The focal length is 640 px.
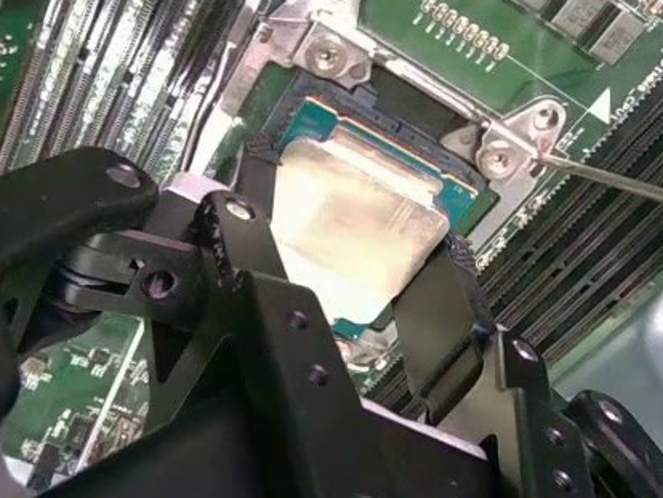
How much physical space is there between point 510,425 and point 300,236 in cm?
6.8

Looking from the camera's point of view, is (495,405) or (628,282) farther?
(628,282)

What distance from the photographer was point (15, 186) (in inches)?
3.41

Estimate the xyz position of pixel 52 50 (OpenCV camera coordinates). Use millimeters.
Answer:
(-60, -43, 133)

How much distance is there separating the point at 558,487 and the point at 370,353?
3.99 inches

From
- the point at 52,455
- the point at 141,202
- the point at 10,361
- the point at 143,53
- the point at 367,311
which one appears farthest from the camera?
the point at 52,455

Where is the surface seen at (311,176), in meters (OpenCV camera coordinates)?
(-0.004, -0.016, 0.139)

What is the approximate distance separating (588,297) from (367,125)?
0.082 meters

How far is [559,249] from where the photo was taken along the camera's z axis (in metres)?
0.166

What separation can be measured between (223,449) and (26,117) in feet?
0.347

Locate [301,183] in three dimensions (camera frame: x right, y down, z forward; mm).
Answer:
(-7, -14, 139)

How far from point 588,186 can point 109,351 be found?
0.459 feet

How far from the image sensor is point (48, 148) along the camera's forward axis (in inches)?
5.77

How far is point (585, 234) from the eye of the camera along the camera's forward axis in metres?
0.163

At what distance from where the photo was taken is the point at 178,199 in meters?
0.117

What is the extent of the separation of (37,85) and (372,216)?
8.0 cm

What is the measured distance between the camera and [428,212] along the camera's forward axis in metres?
0.143

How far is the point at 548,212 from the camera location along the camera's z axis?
0.529ft

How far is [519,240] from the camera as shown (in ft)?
0.545

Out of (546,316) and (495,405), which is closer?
(495,405)

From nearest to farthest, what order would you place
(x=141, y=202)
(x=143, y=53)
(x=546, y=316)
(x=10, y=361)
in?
1. (x=10, y=361)
2. (x=141, y=202)
3. (x=143, y=53)
4. (x=546, y=316)

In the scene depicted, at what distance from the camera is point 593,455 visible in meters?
0.106

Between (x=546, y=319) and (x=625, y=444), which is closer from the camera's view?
(x=625, y=444)
